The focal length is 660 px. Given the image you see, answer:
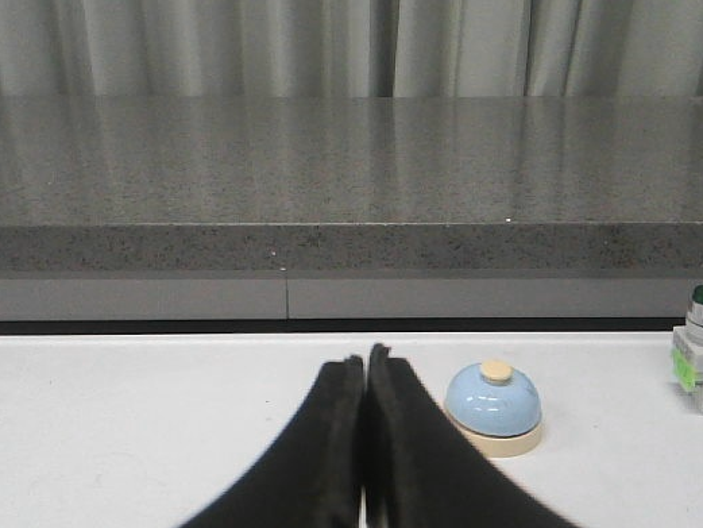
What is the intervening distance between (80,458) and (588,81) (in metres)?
0.968

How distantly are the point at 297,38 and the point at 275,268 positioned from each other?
64.6 cm

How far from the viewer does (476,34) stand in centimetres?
103.7

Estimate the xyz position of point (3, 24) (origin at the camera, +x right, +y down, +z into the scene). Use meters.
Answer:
(-0.547, -0.376, 1.053)

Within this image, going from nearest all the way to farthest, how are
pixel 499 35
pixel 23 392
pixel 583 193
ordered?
pixel 23 392 → pixel 583 193 → pixel 499 35

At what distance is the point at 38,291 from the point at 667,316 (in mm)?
509

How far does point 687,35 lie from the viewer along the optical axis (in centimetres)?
105.9

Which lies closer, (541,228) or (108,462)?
(108,462)

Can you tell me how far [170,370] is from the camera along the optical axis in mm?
497

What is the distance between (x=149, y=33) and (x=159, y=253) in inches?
27.78

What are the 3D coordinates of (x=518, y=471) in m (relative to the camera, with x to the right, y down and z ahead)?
(0.098, 0.122, 0.391)

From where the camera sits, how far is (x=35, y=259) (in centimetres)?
52.0

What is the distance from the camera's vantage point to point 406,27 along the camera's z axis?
3.380 feet

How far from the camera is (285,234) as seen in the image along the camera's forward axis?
1.666 ft

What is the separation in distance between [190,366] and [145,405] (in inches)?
2.05

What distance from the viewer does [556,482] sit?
0.382 metres

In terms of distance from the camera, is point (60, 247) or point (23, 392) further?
point (60, 247)

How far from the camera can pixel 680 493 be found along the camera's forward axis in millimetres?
372

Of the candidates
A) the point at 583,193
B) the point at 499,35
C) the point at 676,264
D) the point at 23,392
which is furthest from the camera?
the point at 499,35

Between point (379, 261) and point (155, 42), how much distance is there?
76.5 centimetres

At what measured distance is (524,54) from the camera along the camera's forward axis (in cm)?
105.2

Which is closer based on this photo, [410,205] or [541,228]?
[541,228]

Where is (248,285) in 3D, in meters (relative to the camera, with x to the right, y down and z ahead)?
(-0.083, 0.017, 0.540)
